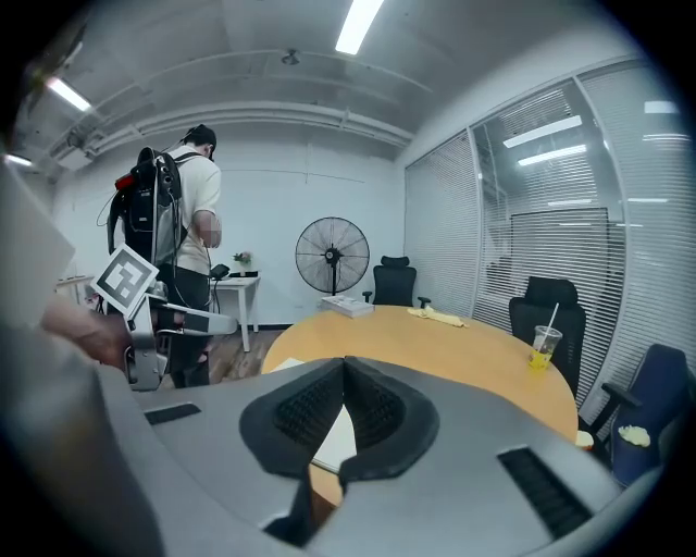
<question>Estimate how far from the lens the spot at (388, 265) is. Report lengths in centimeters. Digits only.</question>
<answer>196</answer>
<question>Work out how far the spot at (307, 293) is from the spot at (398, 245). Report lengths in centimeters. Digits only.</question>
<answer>143</answer>
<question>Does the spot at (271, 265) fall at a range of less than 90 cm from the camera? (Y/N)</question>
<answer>N</answer>
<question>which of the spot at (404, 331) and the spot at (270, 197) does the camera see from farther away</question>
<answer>spot at (270, 197)</answer>
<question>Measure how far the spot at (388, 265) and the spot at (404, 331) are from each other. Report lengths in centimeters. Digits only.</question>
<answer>139</answer>
